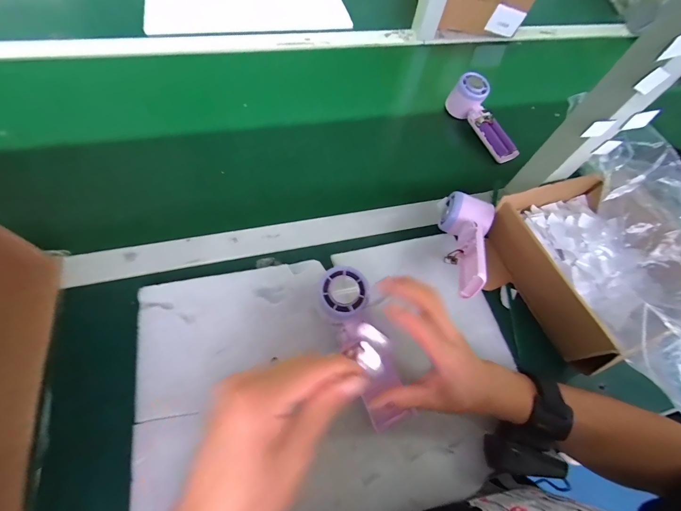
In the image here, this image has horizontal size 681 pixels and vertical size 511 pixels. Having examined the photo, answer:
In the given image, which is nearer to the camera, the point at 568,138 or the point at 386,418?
the point at 386,418

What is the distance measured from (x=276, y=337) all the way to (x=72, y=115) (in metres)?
0.489

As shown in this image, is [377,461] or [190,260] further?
[190,260]

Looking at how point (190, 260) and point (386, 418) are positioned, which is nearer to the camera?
point (386, 418)

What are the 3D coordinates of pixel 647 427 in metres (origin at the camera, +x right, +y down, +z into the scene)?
(0.283, 0.159, 0.283)

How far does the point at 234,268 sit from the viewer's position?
1.260ft

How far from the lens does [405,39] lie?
647 millimetres

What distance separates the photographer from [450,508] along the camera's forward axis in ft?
0.832

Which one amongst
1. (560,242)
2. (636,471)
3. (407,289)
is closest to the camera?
(407,289)

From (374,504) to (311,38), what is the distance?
754 mm

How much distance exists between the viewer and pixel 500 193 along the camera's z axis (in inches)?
18.86

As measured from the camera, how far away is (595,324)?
0.324 meters

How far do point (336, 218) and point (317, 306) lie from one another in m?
0.147

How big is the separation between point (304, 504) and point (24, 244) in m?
0.381

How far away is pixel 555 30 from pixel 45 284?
3.590 ft

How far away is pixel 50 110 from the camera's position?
46.6 centimetres

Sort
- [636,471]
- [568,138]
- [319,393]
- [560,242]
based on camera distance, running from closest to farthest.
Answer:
1. [319,393]
2. [636,471]
3. [568,138]
4. [560,242]

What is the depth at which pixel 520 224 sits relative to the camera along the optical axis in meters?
0.375

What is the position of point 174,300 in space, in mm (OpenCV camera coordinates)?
(-190, 52, 349)

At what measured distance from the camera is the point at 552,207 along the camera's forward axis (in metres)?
0.449

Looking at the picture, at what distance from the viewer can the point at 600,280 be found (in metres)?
0.400

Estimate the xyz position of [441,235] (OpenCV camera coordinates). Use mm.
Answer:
(138, -27, 419)

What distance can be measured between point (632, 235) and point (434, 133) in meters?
0.377
